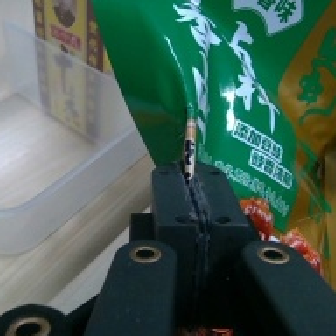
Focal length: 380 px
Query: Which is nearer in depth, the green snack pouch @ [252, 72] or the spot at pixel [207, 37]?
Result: spot at pixel [207, 37]
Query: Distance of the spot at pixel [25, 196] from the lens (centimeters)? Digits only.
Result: 23.8
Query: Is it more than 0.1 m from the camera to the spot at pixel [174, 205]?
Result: No
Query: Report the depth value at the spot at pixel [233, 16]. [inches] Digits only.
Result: 5.7
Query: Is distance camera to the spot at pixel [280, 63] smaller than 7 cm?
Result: No
